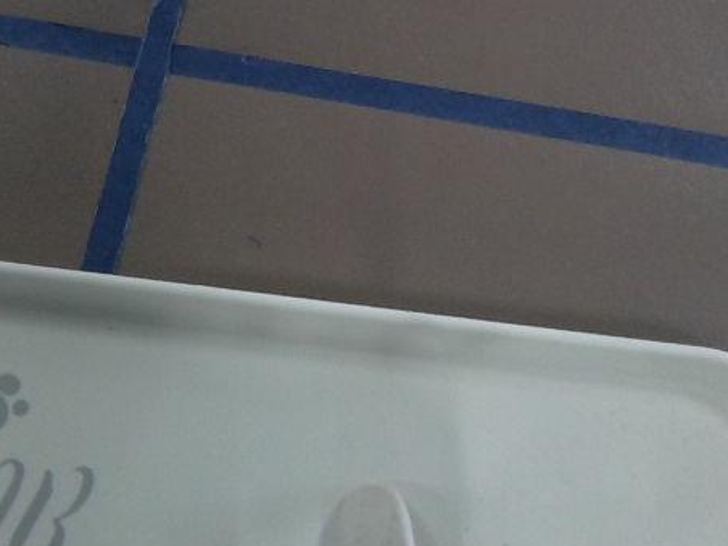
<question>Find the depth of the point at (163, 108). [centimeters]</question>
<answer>about 21.6 centimetres</answer>
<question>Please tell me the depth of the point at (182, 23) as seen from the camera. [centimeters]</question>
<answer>about 22.2 centimetres</answer>
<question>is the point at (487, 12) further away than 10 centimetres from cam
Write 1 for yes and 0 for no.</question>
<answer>1</answer>
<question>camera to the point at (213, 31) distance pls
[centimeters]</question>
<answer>about 22.1 centimetres</answer>
